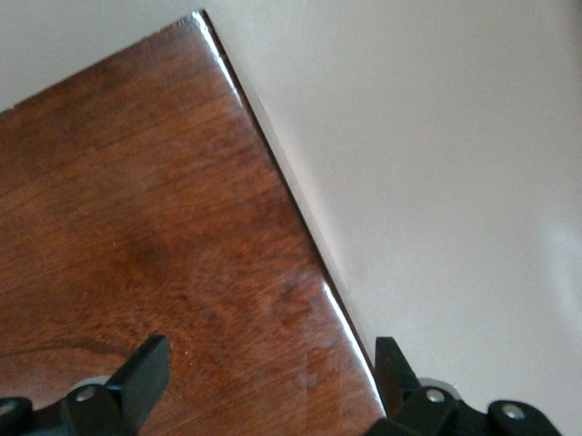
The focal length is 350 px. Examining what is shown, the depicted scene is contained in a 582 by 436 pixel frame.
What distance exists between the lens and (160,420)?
8.42 inches

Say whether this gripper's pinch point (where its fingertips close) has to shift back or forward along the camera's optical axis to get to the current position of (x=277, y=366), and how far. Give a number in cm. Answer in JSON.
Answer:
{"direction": "forward", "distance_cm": 4.3}

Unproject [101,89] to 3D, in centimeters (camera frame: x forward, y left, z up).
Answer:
(18.1, 10.0, 6.9)

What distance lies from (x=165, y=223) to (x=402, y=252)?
0.30 metres

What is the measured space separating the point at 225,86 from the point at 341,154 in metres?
0.23

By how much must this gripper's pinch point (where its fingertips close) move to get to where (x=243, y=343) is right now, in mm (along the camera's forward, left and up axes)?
(41, 19, -9)

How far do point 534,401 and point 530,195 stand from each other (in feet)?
0.86

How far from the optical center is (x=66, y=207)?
192mm

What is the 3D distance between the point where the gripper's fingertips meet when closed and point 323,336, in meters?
0.05

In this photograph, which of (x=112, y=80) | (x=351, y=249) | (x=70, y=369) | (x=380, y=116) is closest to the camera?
(x=112, y=80)

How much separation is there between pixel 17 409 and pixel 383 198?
0.36 meters

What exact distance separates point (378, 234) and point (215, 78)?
280 millimetres

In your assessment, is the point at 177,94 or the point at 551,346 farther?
the point at 551,346

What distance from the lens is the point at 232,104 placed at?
18.3 centimetres

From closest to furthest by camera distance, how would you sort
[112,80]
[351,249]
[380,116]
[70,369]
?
[112,80]
[70,369]
[380,116]
[351,249]

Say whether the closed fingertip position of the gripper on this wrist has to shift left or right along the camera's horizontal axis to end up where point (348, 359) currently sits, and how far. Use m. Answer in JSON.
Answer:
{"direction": "right", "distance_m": 0.043}

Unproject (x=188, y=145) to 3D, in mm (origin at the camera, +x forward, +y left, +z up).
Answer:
(186, 56, 40)

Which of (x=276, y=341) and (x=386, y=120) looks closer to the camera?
(x=276, y=341)

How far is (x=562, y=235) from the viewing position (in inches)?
16.02

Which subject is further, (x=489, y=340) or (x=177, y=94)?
(x=489, y=340)

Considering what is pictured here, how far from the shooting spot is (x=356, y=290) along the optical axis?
0.42m

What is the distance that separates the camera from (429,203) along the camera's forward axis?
1.316ft

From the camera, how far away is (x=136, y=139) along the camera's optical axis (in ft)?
0.61

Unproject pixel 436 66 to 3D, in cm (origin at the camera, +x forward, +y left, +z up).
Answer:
(37.7, -15.3, 16.7)

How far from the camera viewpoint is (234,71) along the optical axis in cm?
18.4

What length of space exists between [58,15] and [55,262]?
0.32m

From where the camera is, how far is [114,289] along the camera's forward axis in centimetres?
20.0
